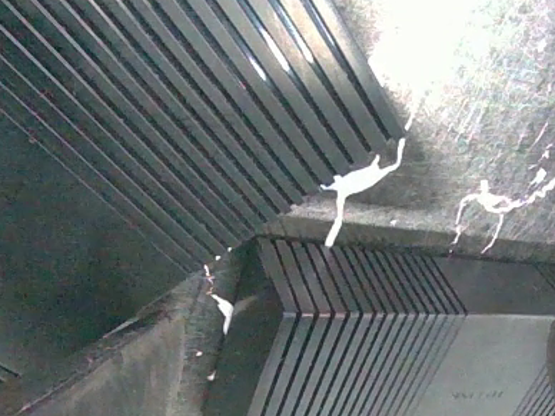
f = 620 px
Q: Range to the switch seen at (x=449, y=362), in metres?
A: 0.157 meters
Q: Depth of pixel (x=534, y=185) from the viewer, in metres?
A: 0.167 meters
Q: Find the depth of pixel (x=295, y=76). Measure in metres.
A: 0.106 meters
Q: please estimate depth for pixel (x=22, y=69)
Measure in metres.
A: 0.096 meters
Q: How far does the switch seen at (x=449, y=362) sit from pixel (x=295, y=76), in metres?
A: 0.091 meters
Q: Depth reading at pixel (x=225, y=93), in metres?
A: 0.106 meters
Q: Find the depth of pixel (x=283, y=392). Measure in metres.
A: 0.148 meters
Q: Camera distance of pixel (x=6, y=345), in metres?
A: 0.123 meters
